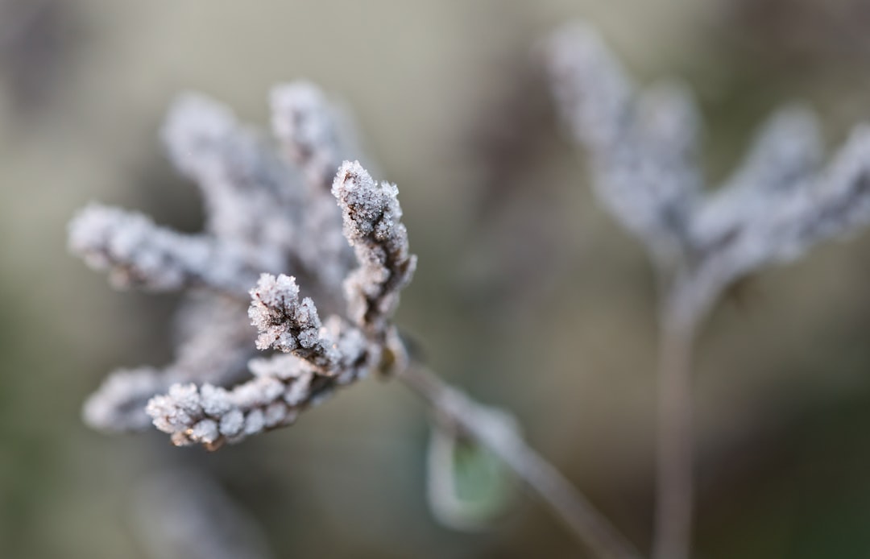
Tell me the distance between the camera and the surface at x=215, y=159. Answer in a sentence.
Answer:
The camera is 12.5 centimetres from the surface at x=215, y=159.
What's the camera's distance to the surface at x=314, y=131? Answer in a sentence.
Answer:
I'd estimate 11.0 centimetres.
Would you say the frost-covered branch at x=162, y=253 lies more than 5.4 centimetres from where the camera is? Return a boolean.
Answer:
True
how far away is the surface at x=233, y=248 from the camera in this shot
Tell me briefly.
Answer:
Roughly 11.8 centimetres from the viewpoint.
The surface at x=648, y=209 — depth? Tell me briefly.
Answer:
Estimated at 14.2 centimetres.
